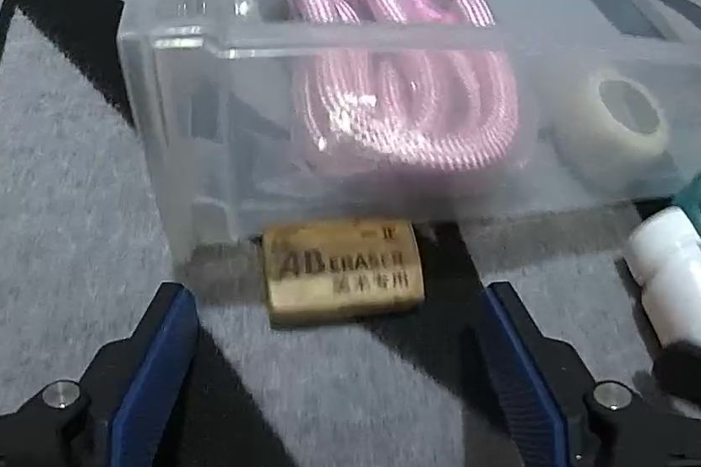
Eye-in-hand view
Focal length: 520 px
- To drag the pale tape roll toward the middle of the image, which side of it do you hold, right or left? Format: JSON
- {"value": "left"}
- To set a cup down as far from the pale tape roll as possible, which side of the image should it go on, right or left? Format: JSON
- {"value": "left"}
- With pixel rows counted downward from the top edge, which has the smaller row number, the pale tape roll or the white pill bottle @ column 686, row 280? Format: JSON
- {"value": "the pale tape roll"}
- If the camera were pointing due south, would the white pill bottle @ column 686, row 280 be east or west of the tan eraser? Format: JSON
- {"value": "west"}
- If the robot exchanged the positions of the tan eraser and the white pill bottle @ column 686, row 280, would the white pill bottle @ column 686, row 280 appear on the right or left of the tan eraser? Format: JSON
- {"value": "left"}
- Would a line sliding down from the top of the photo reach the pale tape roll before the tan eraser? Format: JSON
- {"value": "yes"}
